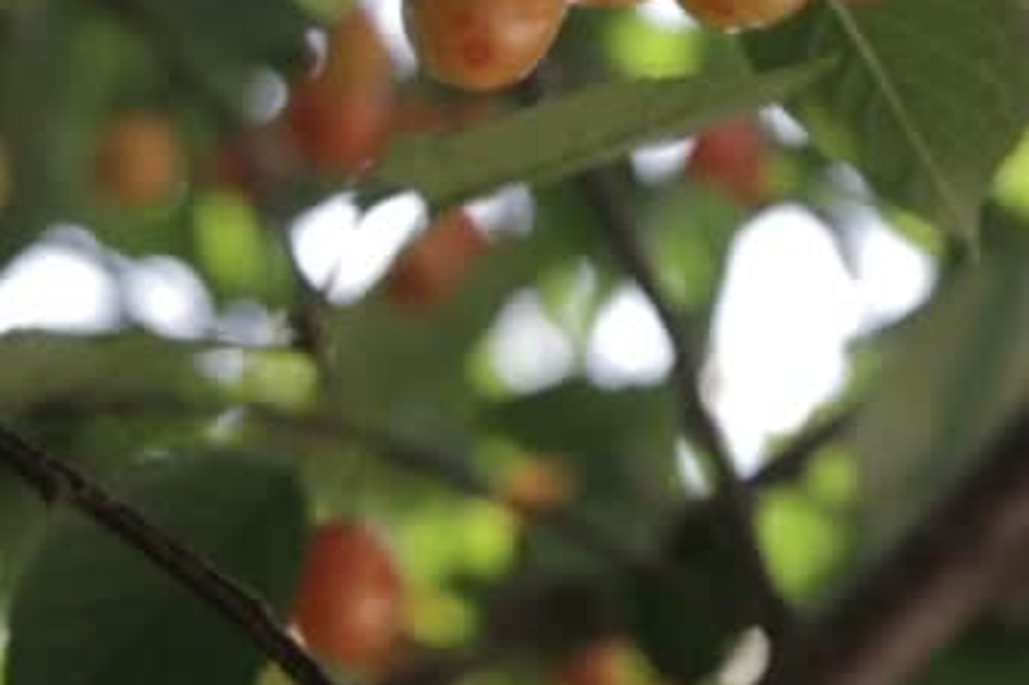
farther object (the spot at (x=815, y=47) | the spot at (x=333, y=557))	The spot at (x=333, y=557).
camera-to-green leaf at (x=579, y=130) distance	381 mm.
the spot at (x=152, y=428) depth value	495 mm.
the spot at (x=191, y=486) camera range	479 mm.
